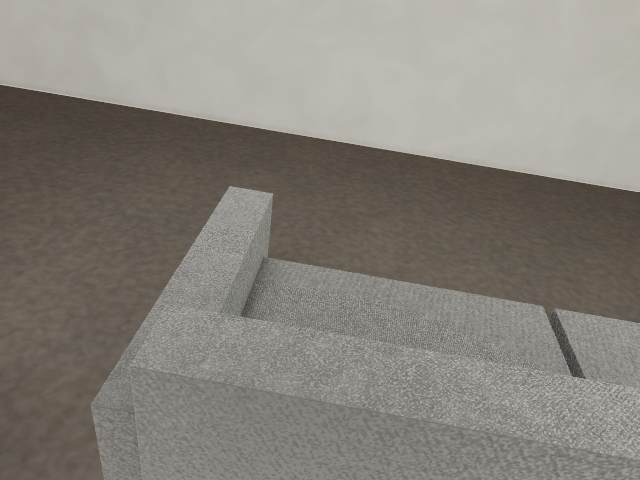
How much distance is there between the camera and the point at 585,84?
11.719 feet

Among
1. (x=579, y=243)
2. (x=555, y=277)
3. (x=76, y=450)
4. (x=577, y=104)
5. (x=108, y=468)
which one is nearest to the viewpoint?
(x=108, y=468)

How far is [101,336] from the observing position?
6.287 ft

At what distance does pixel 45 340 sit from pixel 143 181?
1361 millimetres

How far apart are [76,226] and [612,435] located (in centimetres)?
245.9

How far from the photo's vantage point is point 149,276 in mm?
2258

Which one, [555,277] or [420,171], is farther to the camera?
[420,171]

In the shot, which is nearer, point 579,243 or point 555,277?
point 555,277

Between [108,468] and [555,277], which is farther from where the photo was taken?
[555,277]

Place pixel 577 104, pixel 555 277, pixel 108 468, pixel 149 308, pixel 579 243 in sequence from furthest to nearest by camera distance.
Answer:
pixel 577 104
pixel 579 243
pixel 555 277
pixel 149 308
pixel 108 468

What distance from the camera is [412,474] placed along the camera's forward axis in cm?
84.3

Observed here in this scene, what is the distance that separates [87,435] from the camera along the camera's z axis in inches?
61.47

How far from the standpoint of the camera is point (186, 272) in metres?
1.324

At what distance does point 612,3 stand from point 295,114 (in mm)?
2316

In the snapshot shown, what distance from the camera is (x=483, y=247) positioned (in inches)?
113.09

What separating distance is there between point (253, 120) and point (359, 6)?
1187 mm

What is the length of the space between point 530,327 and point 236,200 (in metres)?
1.081

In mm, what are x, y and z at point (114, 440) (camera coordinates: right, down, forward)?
(-415, 405, 997)

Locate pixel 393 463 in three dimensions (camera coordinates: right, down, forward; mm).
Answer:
(124, 378, 834)

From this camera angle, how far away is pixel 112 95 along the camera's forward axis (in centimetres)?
404.1

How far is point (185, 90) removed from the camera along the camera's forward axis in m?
3.946

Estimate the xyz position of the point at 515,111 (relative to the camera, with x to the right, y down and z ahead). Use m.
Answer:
(1.478, -0.972, 3.729)

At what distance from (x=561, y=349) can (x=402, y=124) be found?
2.570 meters
